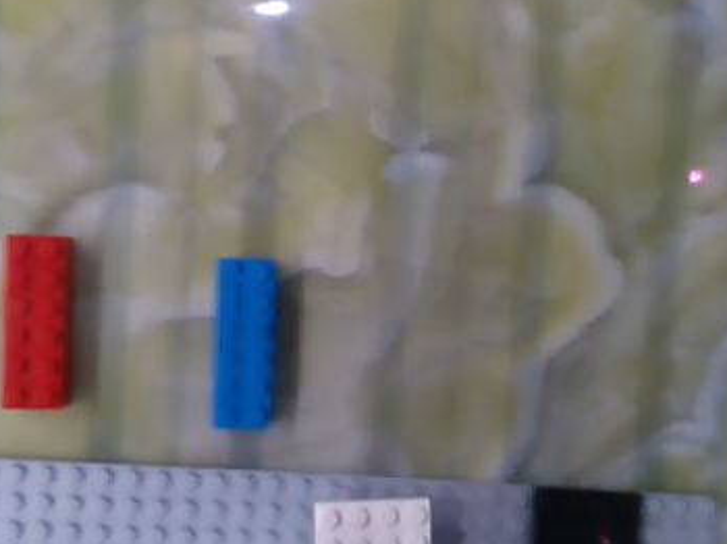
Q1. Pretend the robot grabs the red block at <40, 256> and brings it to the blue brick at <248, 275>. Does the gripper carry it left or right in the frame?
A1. right

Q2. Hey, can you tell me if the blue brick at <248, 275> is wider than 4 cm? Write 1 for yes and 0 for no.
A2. 0

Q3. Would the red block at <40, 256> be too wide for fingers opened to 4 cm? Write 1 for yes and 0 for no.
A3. 0

